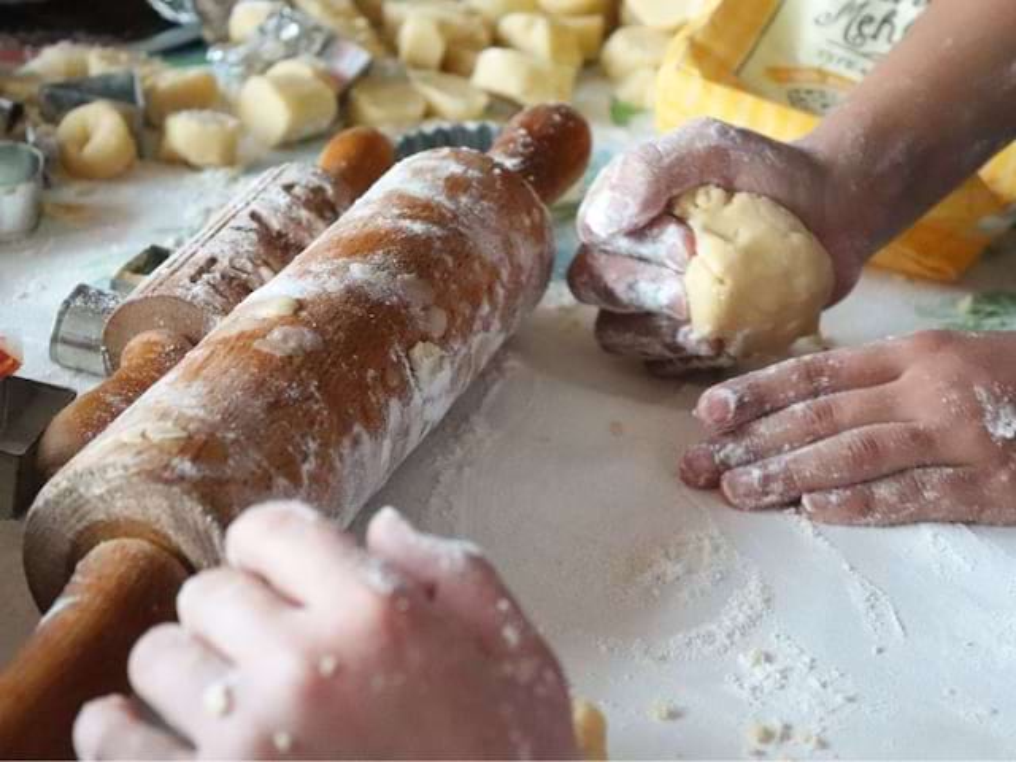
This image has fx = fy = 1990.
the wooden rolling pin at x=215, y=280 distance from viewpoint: 74 cm
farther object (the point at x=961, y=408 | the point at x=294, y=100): the point at x=294, y=100
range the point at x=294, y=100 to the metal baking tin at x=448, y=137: 8 cm
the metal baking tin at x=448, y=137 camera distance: 94 cm
